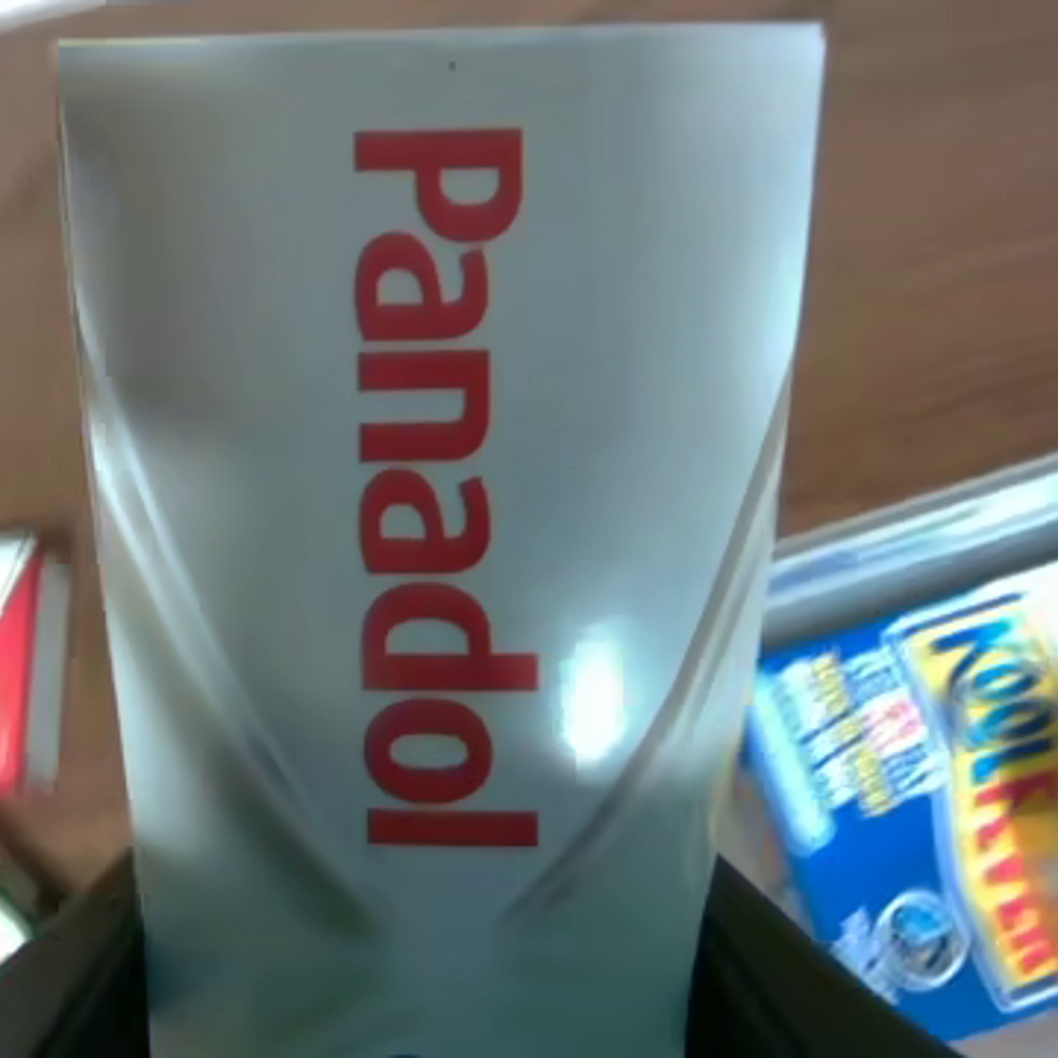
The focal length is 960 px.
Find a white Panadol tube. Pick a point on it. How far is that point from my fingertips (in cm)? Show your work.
Where the fingertips would meet: at (385, 869), depth ≈ 9.5 cm
White Panadol tube: at (436, 239), depth ≈ 6.1 cm
Forward = object depth - fingertip depth = 6.1 - 9.5 = -3.4 cm
Right of the fingertips ≈ 0.4 cm
Down from the fingertips ≈ -5.2 cm
Total distance = sqrt(forward^2 + right^2 + down^2) = sqrt((-3.4)^2 + 0.4^2 + (-5.2)^2) = 6.2 cm
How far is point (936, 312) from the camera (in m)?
0.32
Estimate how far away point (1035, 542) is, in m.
0.26
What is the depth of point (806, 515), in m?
0.30
